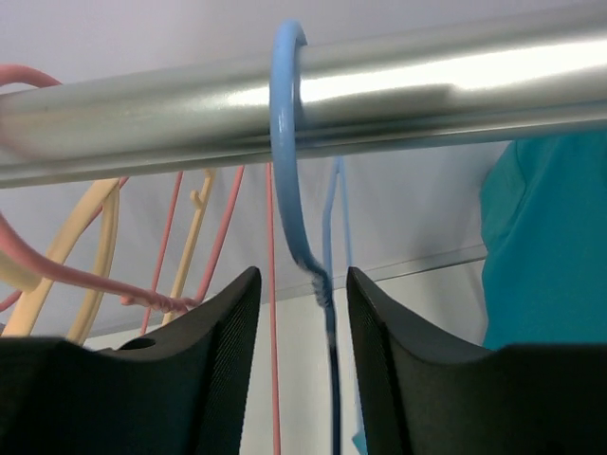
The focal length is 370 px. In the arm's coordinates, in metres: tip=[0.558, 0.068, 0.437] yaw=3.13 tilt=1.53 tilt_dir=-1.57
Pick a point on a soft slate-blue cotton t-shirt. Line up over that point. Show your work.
Soft slate-blue cotton t-shirt: pixel (544, 190)
Spot straight below the gripper: (376, 433)
Offset right in the image ~ 0.176 m
Offset up in the image ~ 0.139 m
Image right, in the arm's axes = (cos(yaw), sin(yaw)) = (cos(3.13), sin(3.13)) = (-1.000, 0.012)
Image up, in the arm's axes = (-sin(yaw), cos(yaw)) = (-0.012, -1.000)
Move = offset right * image right + offset up * image up = 0.176 * (-1.000, 0.012) + 0.139 * (-0.012, -1.000) = (-0.178, -0.137) m
New position = tip + move = (0.558, 0.068) + (-0.178, -0.137) = (0.380, -0.069) m
Length of the move = sqrt((-0.178)**2 + (-0.137)**2) = 0.225 m
Already lined up (within 0.02 m)? 0.225 >= 0.02, so no
